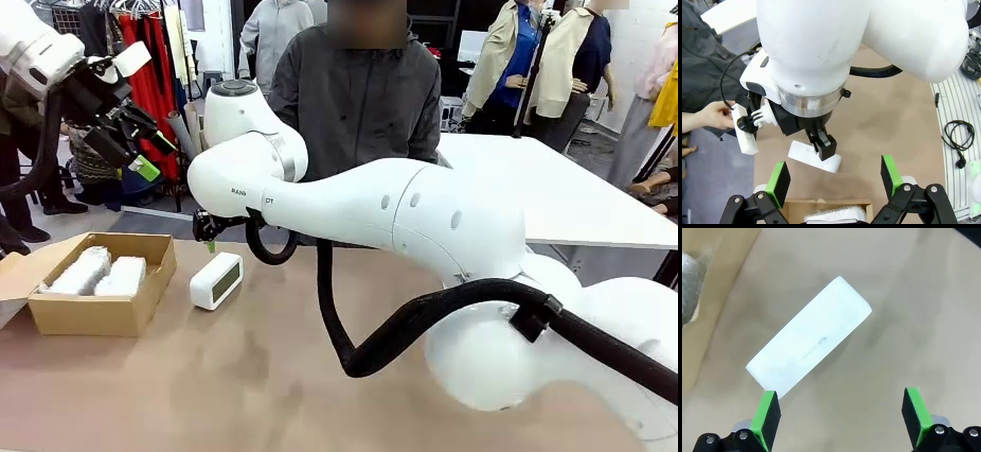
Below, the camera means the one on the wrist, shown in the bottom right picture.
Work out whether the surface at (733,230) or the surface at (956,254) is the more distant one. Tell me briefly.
Probably the surface at (956,254).
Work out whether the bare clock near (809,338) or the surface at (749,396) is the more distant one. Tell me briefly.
Probably the surface at (749,396).
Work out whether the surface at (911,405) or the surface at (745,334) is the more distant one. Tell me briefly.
Probably the surface at (745,334).
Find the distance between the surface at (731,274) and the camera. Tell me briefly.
The surface at (731,274) sits about 25.7 centimeters away.
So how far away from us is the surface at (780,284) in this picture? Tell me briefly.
The depth is 27.8 centimeters.
